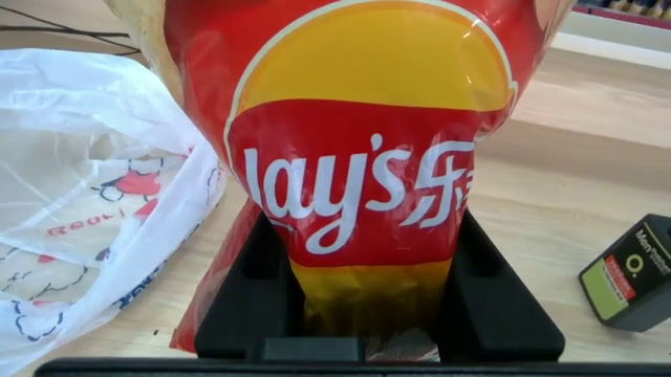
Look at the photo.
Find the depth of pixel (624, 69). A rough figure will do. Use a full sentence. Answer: In this image, the depth of pixel (624, 69) is roughly 50 cm.
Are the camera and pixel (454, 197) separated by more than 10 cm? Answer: no
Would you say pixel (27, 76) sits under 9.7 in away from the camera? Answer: no
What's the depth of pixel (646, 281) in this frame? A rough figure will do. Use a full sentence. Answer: Pixel (646, 281) is at a depth of 29 cm.
